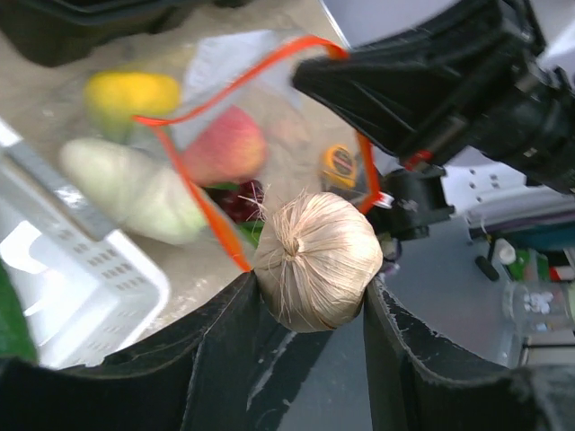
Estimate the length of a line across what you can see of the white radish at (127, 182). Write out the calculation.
Physical span ≈ 11.8 cm
Edge pixels: (74, 140), (196, 237)
Span in pixels = √((196 - 74)² + (237 - 140)²) = 156 px
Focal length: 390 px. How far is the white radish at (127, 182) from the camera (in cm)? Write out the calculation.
Depth = focal length × physical span / span in pixels = 390 × 11.8 / 156 = 29.5 cm
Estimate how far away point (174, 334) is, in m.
0.086
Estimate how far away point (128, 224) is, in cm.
29.8
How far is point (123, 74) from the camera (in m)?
0.293
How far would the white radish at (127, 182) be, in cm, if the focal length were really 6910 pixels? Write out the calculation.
Depth = focal length × physical span / span in pixels = 6910 × 11.8 / 156 = 522.7 cm
